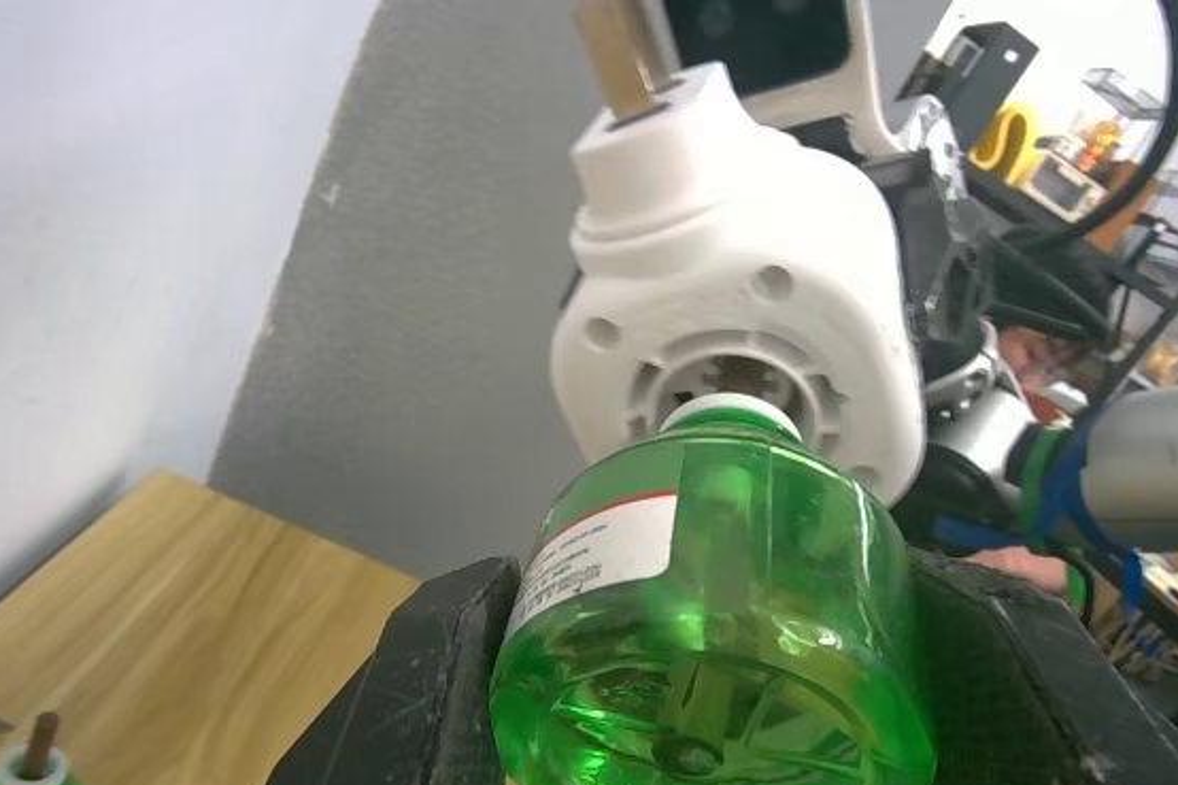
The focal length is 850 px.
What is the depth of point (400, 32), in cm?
57.1
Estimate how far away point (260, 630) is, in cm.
44.5
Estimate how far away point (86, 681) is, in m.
0.368
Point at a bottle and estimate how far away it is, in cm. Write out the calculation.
Location: (704, 700)
Edges: (495, 667), (913, 609)
Size in the image = √((913 - 495)² + (667 - 609)²) = 422 px
True size ≈ 4.1 cm
Distance = focal length × true size / size in the image = 850 × 4.1 / 422 = 8.3 cm
